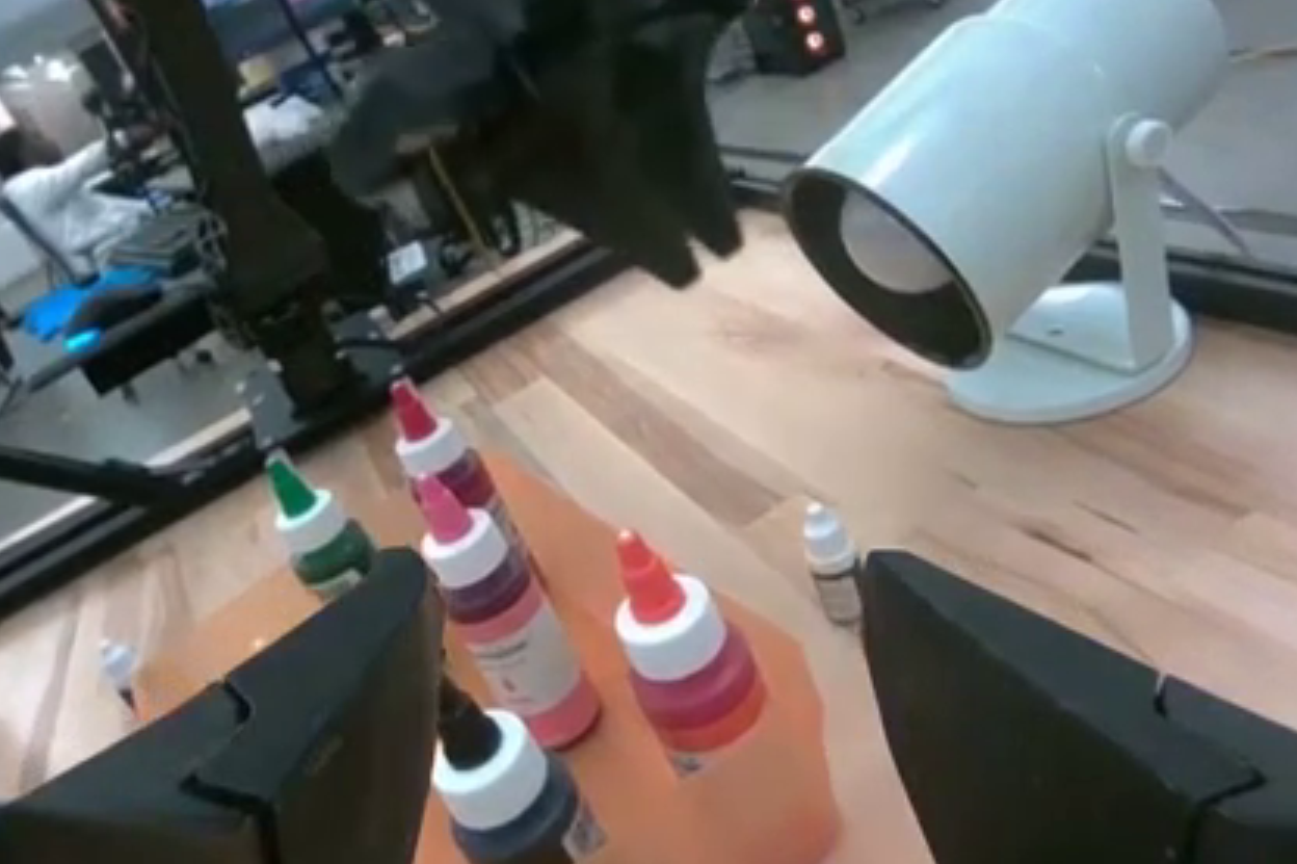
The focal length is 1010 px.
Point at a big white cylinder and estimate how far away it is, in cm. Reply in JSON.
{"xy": [946, 204], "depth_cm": 35.7}
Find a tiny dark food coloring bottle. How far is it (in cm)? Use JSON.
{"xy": [525, 825], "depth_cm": 24.9}
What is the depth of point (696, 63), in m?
0.344
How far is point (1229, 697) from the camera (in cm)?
29.1
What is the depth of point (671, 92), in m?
0.340
